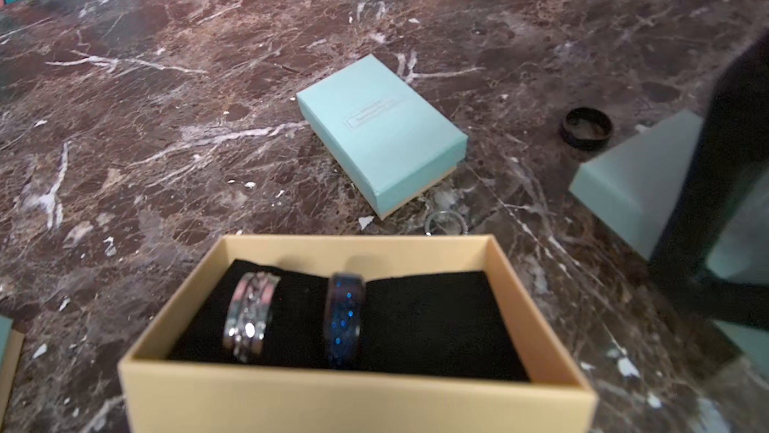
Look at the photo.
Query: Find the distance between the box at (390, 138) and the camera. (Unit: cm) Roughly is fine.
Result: 18 centimeters
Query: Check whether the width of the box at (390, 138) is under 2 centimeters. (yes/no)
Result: No
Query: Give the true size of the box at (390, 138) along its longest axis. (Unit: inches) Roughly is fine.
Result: 3 inches
